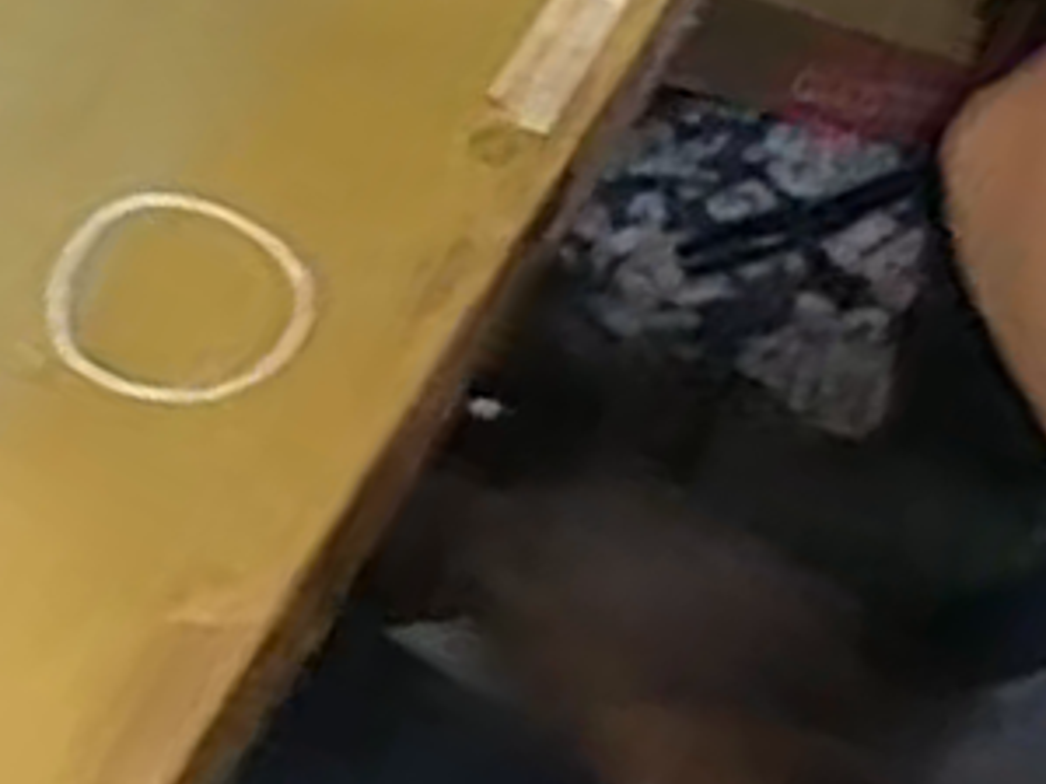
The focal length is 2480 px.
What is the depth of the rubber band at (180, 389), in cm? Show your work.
Opposite edges: (42, 298), (320, 298)
Actual span ≈ 4.2 cm
Apparent span = 320 - 42 = 278 px
Distance = focal length × actual span / apparent span = 2480 × 4.2 / 278 = 37.5 cm
